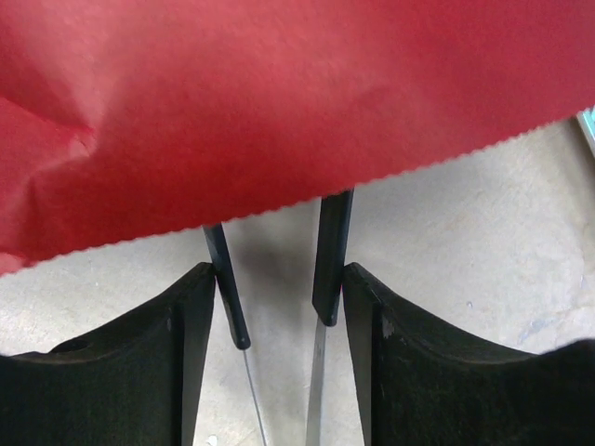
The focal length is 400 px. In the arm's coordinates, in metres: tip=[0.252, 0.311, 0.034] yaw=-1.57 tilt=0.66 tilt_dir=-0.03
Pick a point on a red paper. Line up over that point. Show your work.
Red paper: at (19, 141)
Spot straight below the gripper: (277, 254)
Error right in the picture: about -0.046 m
Error up in the picture: about 0.049 m
Picture right, in the arm's axes = (cos(yaw), sin(yaw)) = (cos(-1.57), sin(-1.57)) = (0.001, -1.000)
Picture up, in the arm's axes = (-sin(yaw), cos(yaw)) = (1.000, 0.001)
Move = error right * picture right + error up * picture up = -0.046 * (0.001, -1.000) + 0.049 * (1.000, 0.001) = (0.049, 0.046) m
Target = tip + move = (0.252, 0.311) + (0.049, 0.046) = (0.301, 0.357) m
Distance to move = sqrt(0.049^2 + 0.046^2) = 0.067 m
Lined up to begin with (within 0.02 m)? 0.067 >= 0.02, so no
